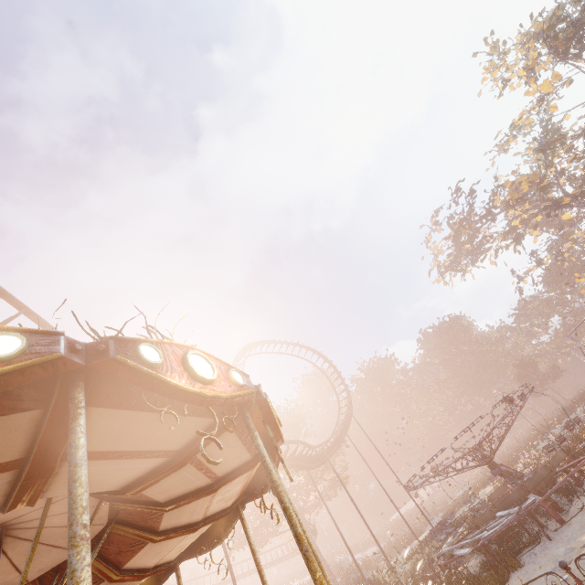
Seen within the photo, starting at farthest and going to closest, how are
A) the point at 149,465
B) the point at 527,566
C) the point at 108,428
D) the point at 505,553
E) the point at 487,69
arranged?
1. the point at 487,69
2. the point at 505,553
3. the point at 527,566
4. the point at 149,465
5. the point at 108,428

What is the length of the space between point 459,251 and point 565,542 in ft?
124

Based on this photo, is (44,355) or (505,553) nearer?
(44,355)

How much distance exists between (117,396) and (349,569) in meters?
48.4

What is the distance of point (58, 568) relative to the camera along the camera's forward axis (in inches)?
182

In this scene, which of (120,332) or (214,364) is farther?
(214,364)

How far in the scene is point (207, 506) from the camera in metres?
4.95

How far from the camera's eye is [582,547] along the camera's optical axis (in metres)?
8.49

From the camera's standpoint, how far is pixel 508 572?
1055 centimetres

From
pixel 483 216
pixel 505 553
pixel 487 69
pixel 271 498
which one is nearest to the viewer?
pixel 505 553

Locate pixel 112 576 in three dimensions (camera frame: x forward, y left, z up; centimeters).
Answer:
(486, 299, -472)

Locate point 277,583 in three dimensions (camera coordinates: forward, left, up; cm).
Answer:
(5406, 279, -5381)

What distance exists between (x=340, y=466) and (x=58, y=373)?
147 ft

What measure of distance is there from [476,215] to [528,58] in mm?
21669

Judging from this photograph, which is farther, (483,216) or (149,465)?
(483,216)

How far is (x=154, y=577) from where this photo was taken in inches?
243

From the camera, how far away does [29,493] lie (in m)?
2.56

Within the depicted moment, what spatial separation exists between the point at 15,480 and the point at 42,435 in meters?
0.65

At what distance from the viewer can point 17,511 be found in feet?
11.8

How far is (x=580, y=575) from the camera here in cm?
738

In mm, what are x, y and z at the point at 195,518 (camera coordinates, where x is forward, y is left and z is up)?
(5035, 1676, -3894)

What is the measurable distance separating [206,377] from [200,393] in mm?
185

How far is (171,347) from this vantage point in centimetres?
288
